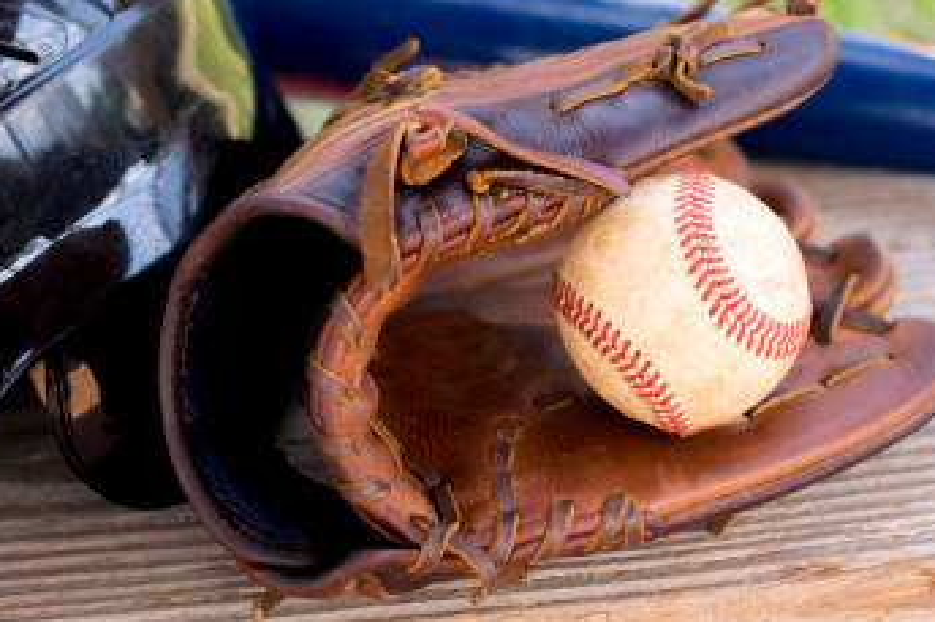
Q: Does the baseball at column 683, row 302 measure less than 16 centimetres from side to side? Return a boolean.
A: true
